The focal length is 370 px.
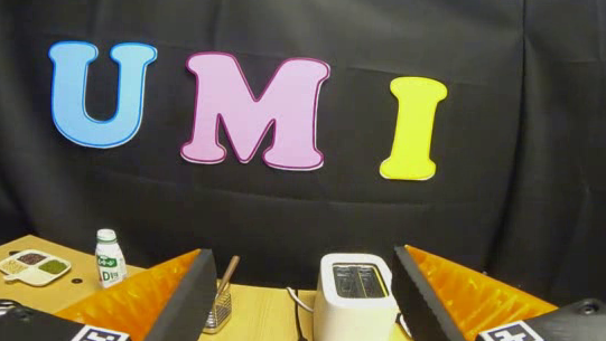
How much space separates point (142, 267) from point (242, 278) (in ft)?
0.96

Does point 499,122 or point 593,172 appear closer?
point 593,172

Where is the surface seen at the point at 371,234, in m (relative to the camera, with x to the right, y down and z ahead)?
(0.188, 0.209, 0.992)

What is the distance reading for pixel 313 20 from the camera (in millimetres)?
897

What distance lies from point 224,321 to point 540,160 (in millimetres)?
958

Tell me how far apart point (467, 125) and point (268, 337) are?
2.662 ft

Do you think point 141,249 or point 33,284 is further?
point 141,249

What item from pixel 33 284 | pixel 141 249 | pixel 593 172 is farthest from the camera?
pixel 141 249

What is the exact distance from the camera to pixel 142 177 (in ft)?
3.01

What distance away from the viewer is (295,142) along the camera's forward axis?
3.100ft

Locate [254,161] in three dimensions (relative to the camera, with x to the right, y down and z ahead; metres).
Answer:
(-0.126, -0.025, 0.942)

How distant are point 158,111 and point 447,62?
825 mm

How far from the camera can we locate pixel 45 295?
602mm

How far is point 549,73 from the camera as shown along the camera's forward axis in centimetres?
87.0

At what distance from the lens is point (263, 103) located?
3.033ft

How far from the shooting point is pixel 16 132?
829 mm

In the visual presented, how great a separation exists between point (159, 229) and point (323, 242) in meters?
0.45

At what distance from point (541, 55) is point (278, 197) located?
934 millimetres

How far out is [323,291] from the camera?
57.3cm

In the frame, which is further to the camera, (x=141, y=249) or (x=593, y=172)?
(x=141, y=249)

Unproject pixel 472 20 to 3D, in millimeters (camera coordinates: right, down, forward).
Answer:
(523, -491, 918)

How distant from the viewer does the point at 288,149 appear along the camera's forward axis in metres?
0.95

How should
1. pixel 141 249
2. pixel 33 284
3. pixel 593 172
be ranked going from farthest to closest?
pixel 141 249 → pixel 593 172 → pixel 33 284
